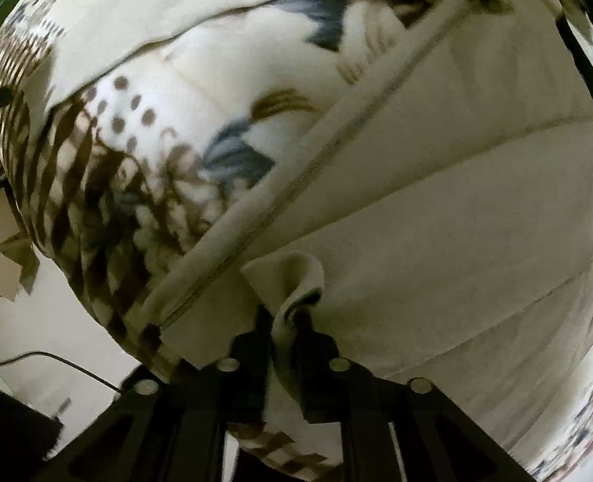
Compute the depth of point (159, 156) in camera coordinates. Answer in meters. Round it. It's roughly 0.12 m from the lens.
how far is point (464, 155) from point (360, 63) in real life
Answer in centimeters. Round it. The distance is about 7 cm.
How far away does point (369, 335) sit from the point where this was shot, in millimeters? About 115 mm from the camera.
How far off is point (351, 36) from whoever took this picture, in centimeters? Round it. Roughly 10 cm.
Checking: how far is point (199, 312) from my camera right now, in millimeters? I'd estimate 122 mm.
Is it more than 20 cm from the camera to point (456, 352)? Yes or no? No.
